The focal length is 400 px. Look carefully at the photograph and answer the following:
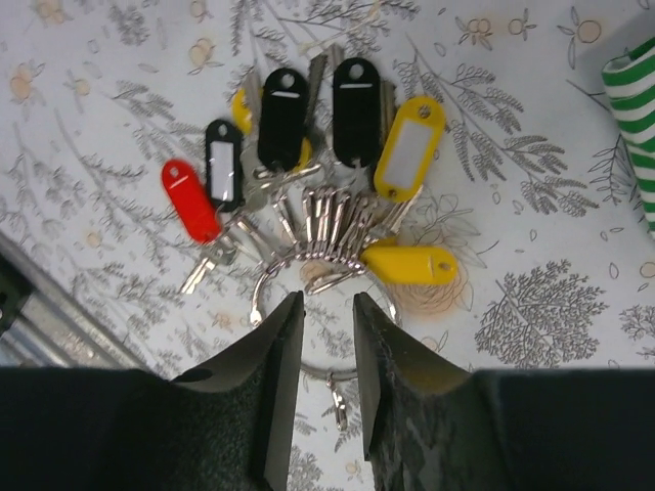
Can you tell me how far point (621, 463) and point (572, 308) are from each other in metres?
0.191

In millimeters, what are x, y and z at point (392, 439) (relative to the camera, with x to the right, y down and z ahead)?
(10, 30, 64)

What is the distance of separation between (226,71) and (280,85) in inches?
1.20

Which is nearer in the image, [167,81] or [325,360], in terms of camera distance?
[167,81]

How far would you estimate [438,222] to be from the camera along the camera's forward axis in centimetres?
19.6

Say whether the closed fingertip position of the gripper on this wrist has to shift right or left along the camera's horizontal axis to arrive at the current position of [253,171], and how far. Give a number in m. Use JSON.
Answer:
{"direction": "left", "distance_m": 0.040}

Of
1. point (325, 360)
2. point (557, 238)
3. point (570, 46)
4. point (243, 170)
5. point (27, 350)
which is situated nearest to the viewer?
point (570, 46)

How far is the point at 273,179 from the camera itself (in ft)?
0.678

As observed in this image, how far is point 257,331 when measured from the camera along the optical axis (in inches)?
4.05

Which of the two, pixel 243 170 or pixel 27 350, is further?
pixel 27 350

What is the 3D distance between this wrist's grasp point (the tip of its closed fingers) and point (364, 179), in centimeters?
7.4

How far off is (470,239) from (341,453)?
0.532 ft

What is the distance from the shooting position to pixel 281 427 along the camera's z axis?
3.56 inches

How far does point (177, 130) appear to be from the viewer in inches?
8.35

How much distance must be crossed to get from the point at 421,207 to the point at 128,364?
225mm

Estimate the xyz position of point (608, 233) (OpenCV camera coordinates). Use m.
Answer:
(0.126, -0.007, 0.180)

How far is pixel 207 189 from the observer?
0.713ft

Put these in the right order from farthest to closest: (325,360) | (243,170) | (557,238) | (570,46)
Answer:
(325,360) > (243,170) > (557,238) > (570,46)

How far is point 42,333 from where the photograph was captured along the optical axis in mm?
287

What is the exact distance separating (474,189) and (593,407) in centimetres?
16.7

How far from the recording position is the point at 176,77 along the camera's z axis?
20.3 cm

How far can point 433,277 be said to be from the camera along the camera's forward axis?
19.5 cm

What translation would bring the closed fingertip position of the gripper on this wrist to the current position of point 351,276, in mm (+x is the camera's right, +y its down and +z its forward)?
(12, -4, 64)

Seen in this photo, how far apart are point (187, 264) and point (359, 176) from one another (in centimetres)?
11.6

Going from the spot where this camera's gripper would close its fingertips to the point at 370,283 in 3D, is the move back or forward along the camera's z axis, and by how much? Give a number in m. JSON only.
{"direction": "forward", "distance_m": 0.066}

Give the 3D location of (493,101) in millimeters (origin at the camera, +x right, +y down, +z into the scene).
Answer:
(71, -65, 173)

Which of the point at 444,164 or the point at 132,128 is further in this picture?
the point at 132,128
